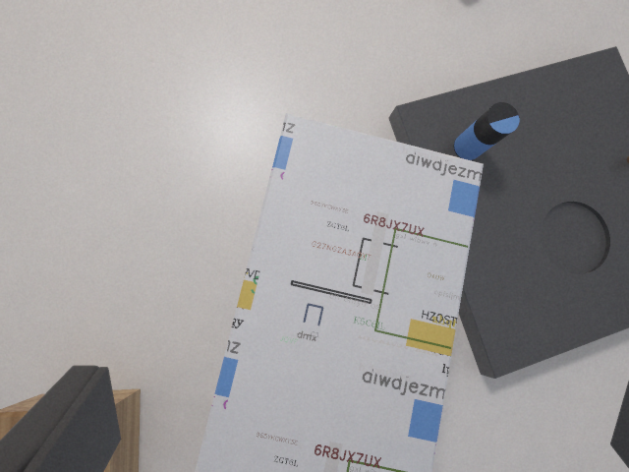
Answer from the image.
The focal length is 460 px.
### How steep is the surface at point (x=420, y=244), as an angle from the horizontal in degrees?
0

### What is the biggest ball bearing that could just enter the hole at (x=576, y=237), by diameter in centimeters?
4

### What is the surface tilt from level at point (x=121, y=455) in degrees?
90

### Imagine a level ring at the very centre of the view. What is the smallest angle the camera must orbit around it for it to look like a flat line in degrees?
79

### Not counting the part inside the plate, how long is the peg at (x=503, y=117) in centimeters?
4

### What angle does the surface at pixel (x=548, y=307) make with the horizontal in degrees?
0

